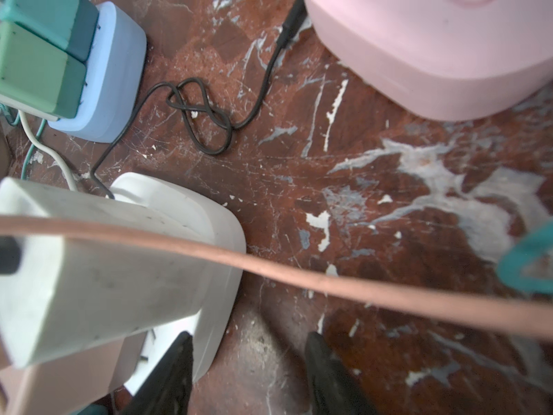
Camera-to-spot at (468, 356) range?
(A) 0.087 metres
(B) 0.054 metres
A
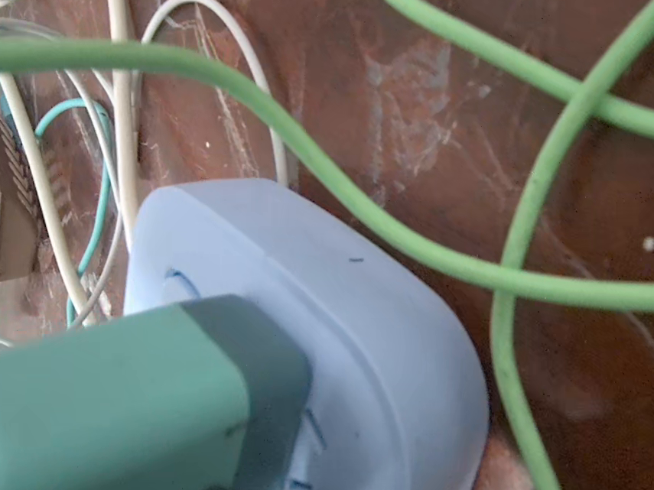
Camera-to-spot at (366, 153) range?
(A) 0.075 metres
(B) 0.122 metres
B
